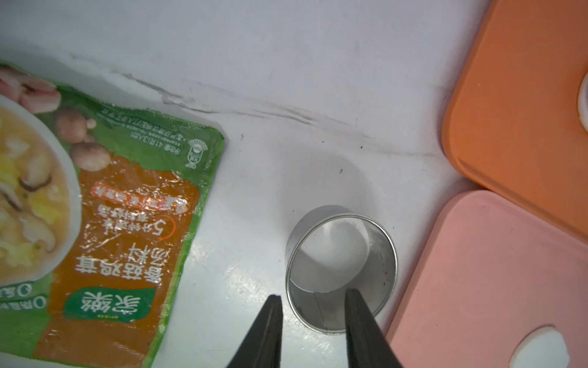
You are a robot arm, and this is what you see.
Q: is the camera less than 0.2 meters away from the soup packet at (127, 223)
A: yes
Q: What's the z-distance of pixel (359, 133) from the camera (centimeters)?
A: about 14.7 centimeters
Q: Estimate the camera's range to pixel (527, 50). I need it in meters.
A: about 0.166 meters
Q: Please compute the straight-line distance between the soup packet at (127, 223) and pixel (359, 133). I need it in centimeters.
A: about 15.8 centimeters
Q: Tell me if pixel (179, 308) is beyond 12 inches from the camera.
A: no
